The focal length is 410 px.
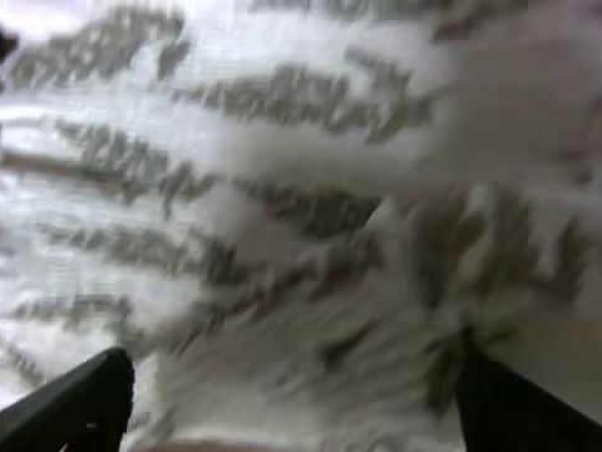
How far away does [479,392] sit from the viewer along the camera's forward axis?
0.280 feet

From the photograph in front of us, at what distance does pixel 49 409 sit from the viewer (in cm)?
6.5

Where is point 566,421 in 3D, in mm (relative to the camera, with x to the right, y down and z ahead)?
(41, 30, 64)

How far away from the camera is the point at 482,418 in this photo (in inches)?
3.33

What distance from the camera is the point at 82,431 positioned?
78 millimetres

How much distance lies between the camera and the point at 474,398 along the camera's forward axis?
8.8 centimetres

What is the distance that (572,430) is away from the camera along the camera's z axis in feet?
0.20

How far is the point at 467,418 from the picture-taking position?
91 millimetres

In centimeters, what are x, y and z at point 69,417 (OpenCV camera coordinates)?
(-4.1, 3.4, 7.1)

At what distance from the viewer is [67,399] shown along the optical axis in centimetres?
7.0

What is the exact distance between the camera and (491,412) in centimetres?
8.1
